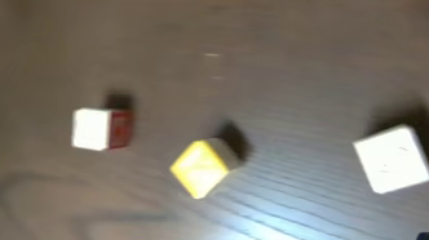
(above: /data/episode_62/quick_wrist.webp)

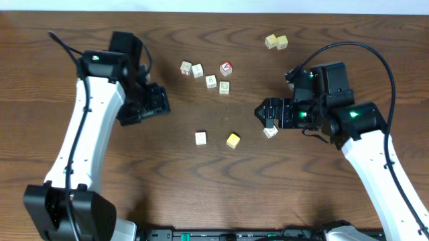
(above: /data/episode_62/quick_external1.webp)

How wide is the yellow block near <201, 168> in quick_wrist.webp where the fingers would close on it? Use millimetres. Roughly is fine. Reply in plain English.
roughly 42 mm
